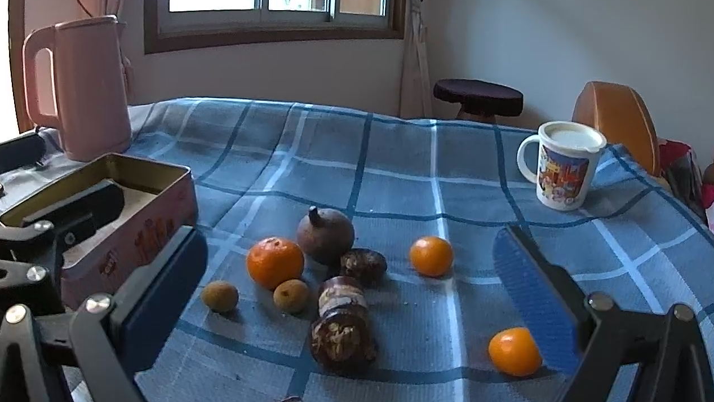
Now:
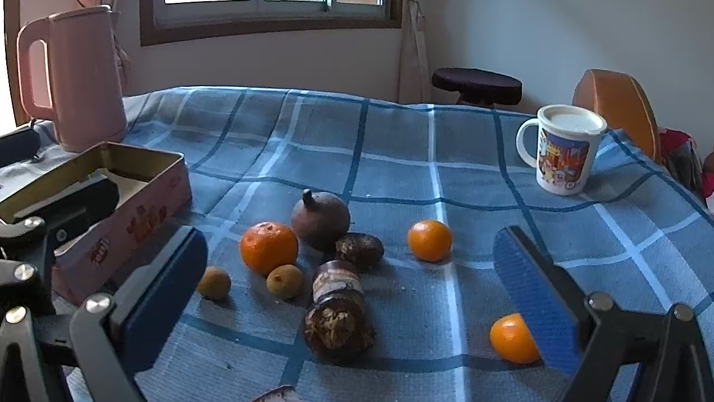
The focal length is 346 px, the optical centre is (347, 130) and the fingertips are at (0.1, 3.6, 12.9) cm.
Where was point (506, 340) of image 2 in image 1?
[503, 354]
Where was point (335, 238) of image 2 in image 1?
[340, 254]
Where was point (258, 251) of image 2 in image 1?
[265, 266]
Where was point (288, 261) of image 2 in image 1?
[295, 276]
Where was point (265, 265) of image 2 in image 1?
[272, 280]
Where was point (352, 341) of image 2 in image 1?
[357, 354]
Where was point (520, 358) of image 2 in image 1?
[517, 370]
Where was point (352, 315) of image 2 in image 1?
[357, 329]
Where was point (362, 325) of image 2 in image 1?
[366, 339]
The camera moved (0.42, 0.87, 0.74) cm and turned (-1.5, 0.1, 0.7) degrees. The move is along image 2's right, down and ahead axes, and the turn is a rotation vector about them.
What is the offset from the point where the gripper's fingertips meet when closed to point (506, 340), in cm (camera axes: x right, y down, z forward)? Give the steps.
Match in image 1: (503, 354)
Lens distortion: too large to triangulate
Depth ≈ 17.0 cm
Right of the camera ≈ 9.9 cm
Down from the camera ≈ 13.2 cm
Offset = (right, down, depth) − fingertips = (9.9, 13.2, 17.0) − (0.1, 3.6, 12.9) = (9.8, 9.6, 4.1) cm
If I closed now, would that point be between the fingertips? no
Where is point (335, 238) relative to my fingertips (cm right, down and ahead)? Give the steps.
Match in image 1: (340, 254)
Lens distortion: small
Without the rotation = (340, 254) rotated by (1.5, -0.1, -0.7) degrees = (341, 244)
Disparity in x = 341 − 335 = 6 px, too small to triangulate
Depth ≈ 28.1 cm
Right of the camera ≈ -1.0 cm
Down from the camera ≈ 9.1 cm
Offset = (right, down, depth) − fingertips = (-1.0, 9.1, 28.1) − (0.1, 3.6, 12.9) = (-1.1, 5.5, 15.2) cm
If I closed now, would that point be between the fingertips? no
